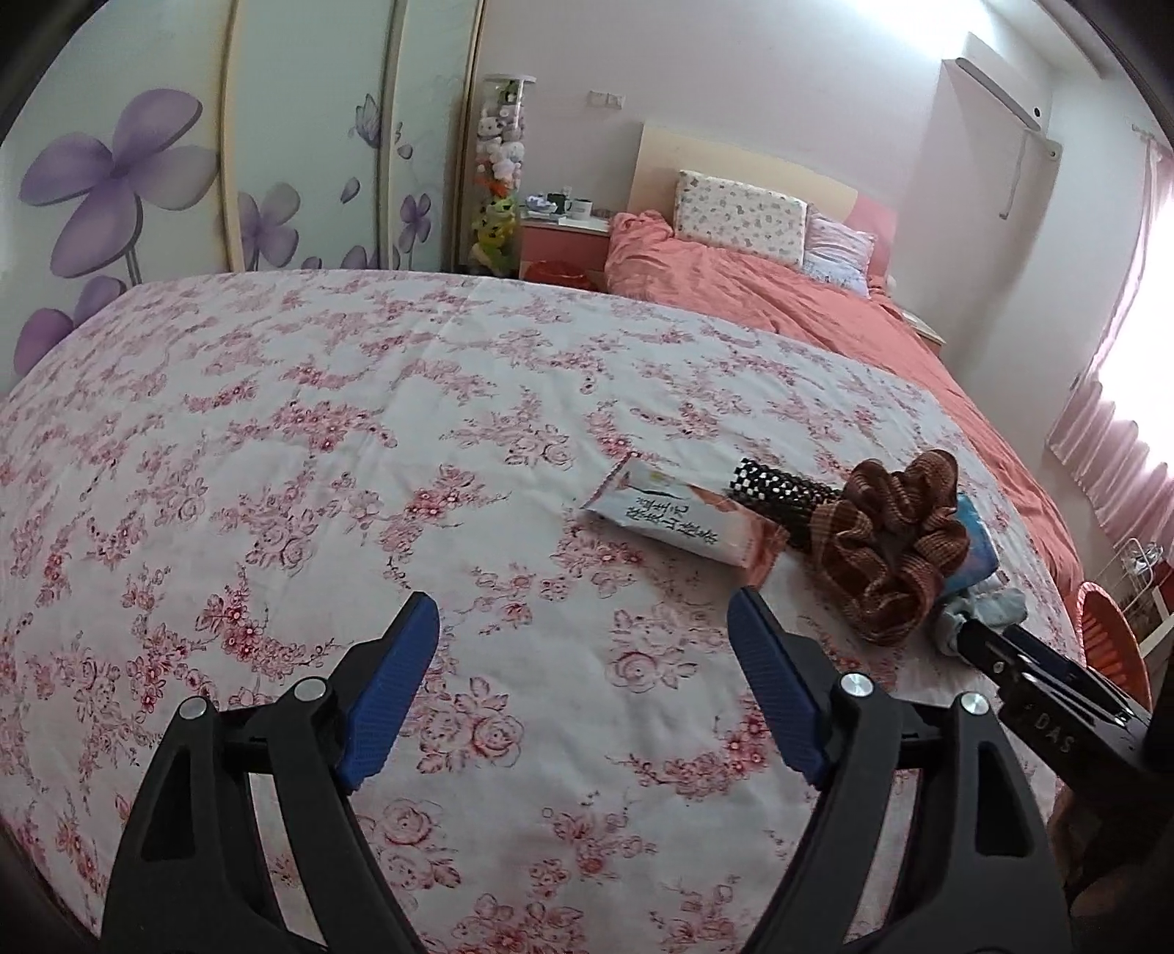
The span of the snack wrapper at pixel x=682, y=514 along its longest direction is 9.2 centimeters.
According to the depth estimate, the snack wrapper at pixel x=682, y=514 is 19.9 centimeters from the camera.
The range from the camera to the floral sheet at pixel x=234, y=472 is 19.2 centimeters.
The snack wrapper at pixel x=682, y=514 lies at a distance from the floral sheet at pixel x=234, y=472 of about 23.5 centimeters.
